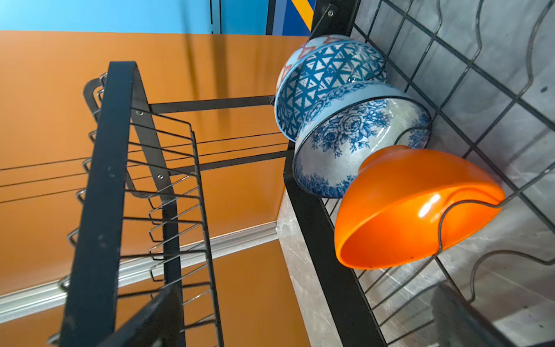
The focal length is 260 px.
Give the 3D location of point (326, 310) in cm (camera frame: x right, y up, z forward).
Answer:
(10.1, -25.2, 53.9)

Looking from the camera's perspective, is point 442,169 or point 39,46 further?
point 39,46

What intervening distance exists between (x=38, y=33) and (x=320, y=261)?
0.418 m

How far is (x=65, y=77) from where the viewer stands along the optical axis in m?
0.357

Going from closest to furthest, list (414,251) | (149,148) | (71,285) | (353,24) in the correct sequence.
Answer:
(71,285) < (414,251) < (353,24) < (149,148)

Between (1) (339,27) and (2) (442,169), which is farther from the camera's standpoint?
(1) (339,27)

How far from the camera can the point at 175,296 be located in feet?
0.327

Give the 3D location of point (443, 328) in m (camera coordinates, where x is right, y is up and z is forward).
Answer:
(0.057, -0.049, 0.088)

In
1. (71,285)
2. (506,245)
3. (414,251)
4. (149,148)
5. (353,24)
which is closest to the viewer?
(71,285)

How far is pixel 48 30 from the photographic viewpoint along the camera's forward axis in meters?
0.312

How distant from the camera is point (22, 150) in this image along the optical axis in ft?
1.390

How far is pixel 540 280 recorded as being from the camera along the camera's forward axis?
0.518 feet

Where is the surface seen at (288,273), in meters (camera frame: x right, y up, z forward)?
(0.039, -0.281, 0.831)

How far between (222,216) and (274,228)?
19.9cm

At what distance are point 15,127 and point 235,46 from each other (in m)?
0.313

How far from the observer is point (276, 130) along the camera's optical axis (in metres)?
0.548

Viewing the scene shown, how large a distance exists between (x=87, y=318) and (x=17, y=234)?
0.604 metres

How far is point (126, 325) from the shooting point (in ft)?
0.268

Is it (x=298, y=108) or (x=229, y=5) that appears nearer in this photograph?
(x=298, y=108)

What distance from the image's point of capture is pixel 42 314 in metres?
0.722

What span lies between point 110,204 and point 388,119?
217 mm

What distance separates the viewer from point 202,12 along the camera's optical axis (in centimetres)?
33.5

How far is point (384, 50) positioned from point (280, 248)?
2.375ft
